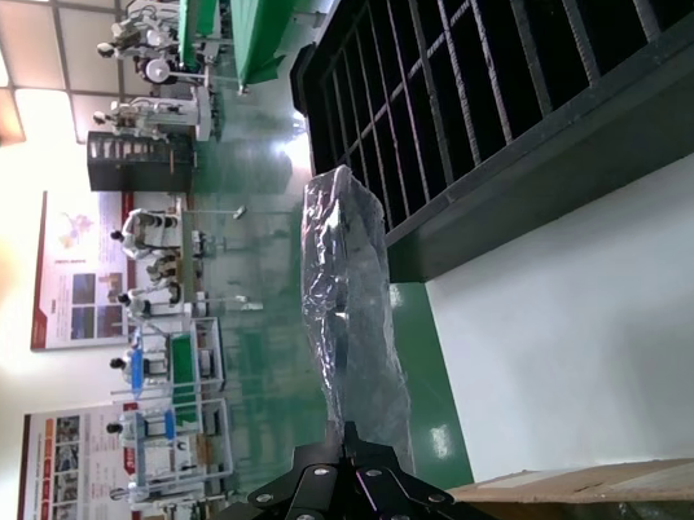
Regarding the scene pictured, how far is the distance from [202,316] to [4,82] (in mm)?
4591

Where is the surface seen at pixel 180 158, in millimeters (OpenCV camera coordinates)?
(-2699, -1649, 8090)

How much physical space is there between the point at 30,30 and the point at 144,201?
3049 mm

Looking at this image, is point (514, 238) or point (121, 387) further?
point (121, 387)

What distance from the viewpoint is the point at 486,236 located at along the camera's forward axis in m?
0.55

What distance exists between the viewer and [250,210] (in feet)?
17.19

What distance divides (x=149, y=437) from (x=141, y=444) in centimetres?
17.1

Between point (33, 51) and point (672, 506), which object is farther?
point (33, 51)

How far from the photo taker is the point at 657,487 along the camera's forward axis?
277 mm

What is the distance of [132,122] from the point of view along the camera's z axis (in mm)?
6353

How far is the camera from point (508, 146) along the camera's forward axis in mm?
365

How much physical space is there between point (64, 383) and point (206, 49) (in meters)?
5.20

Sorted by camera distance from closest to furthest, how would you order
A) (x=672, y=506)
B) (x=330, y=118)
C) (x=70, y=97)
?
(x=672, y=506)
(x=330, y=118)
(x=70, y=97)

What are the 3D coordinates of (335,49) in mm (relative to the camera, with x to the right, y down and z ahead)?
(-14, -267, 639)

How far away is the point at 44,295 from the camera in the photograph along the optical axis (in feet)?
24.96

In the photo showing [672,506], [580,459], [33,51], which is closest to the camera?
[672,506]

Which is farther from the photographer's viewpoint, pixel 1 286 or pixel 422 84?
pixel 1 286

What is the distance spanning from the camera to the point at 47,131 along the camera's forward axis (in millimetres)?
8295

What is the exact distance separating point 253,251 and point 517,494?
5.03 metres

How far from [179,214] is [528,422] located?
4601mm

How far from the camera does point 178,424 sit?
6701 mm

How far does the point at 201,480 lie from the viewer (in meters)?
6.50

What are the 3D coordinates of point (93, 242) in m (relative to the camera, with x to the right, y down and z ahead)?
(-4.165, -0.287, 8.135)
